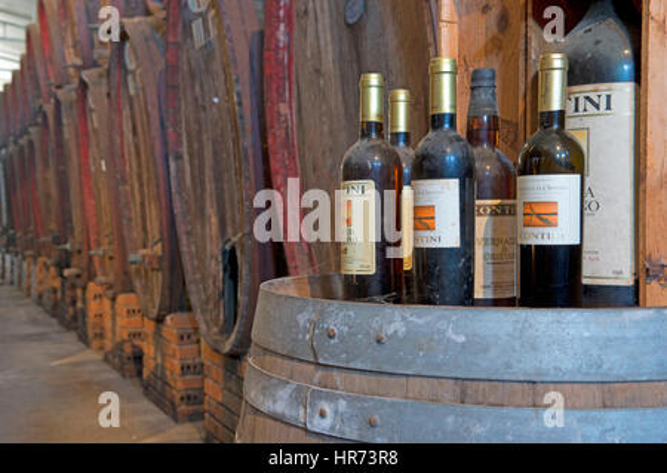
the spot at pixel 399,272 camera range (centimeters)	140.0
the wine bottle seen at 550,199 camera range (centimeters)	124.1
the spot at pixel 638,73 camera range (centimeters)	132.9
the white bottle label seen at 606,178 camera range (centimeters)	134.4
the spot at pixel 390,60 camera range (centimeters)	167.4
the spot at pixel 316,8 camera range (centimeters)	182.1
